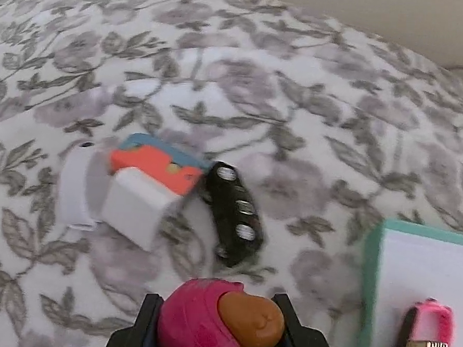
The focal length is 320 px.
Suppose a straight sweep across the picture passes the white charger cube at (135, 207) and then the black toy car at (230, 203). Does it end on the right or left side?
right
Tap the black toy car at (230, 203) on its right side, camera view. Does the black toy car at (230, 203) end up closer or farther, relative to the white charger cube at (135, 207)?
closer
